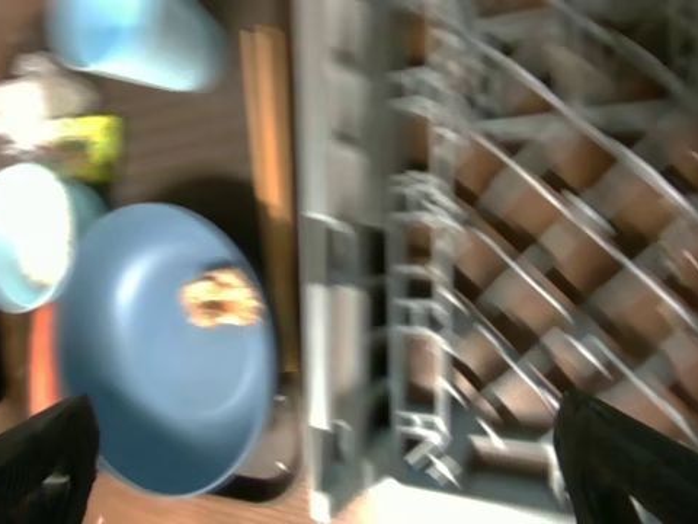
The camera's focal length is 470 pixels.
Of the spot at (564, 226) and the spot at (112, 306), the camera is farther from the spot at (112, 306).
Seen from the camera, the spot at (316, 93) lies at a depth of 20.9 centimetres.
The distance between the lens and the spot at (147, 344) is 37.7 centimetres.
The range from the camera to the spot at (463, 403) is 28.0 centimetres.
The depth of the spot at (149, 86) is 37.2 centimetres.
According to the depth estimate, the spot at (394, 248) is 28.8 centimetres from the camera.
